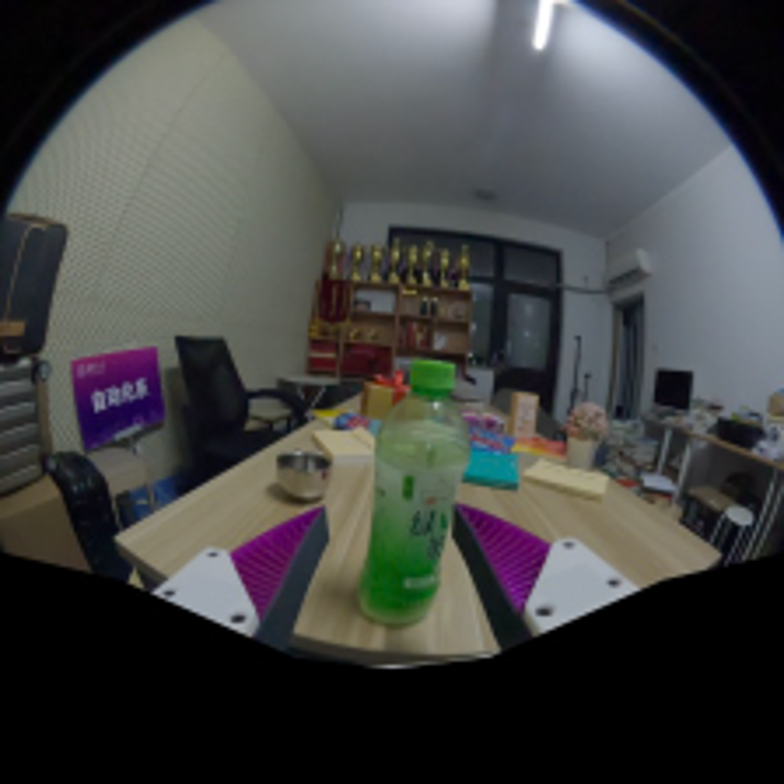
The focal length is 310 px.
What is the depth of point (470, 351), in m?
3.51
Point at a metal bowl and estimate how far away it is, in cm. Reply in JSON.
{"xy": [302, 474], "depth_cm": 37.9}
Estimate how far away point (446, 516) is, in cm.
18.8
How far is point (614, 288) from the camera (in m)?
3.11
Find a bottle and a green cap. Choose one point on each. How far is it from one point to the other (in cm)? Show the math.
Bottle: at (421, 446), depth ≈ 17.7 cm
Green cap: at (428, 376), depth ≈ 19.1 cm
Offset across the image ≈ 4.2 cm
Depth offset = 19.1 - 17.7 = 1.4 cm
Straight-line distance = sqrt(offset across the image^2 + depth offset^2) = sqrt(4.2^2 + 1.4^2) = 4.4 cm
